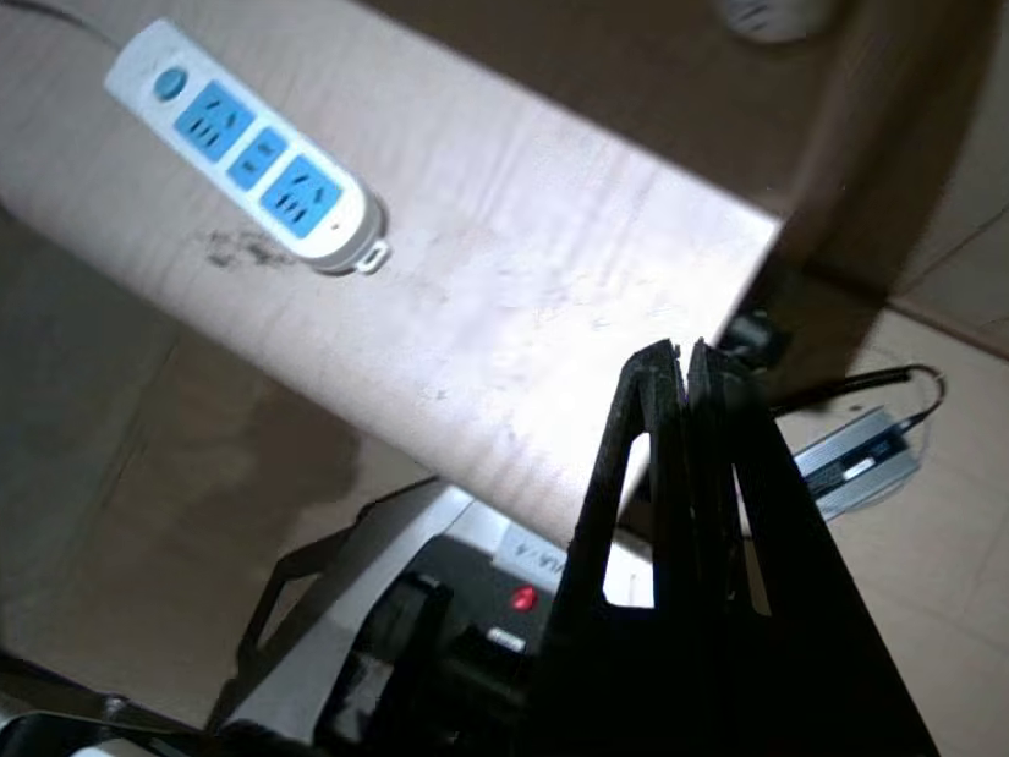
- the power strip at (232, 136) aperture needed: 5.3 cm
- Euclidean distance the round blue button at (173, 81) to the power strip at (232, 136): 5.5 cm
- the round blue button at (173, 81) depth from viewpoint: 45.3 cm
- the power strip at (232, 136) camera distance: 44.1 cm
